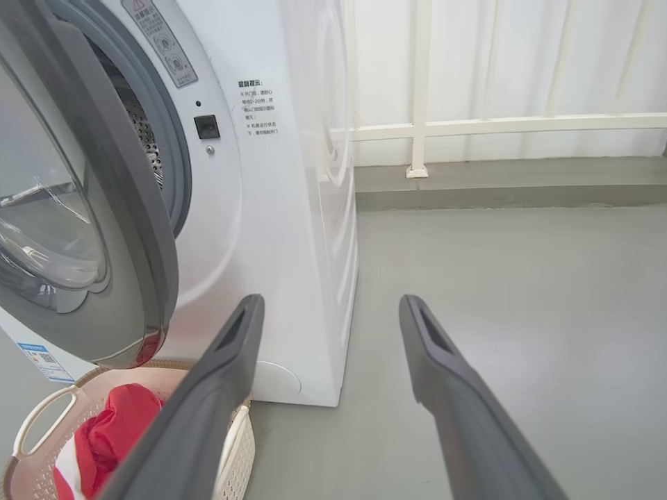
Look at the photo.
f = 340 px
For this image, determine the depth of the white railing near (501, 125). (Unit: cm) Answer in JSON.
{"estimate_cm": 114.3}
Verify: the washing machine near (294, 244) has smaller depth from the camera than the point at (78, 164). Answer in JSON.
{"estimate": false}
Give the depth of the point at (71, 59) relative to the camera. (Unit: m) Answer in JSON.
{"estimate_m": 0.182}
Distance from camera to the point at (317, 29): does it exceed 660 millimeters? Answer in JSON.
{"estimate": false}
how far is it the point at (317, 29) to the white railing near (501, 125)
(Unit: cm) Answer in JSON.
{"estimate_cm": 96.6}
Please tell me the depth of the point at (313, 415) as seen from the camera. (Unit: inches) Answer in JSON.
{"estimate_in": 22.3}
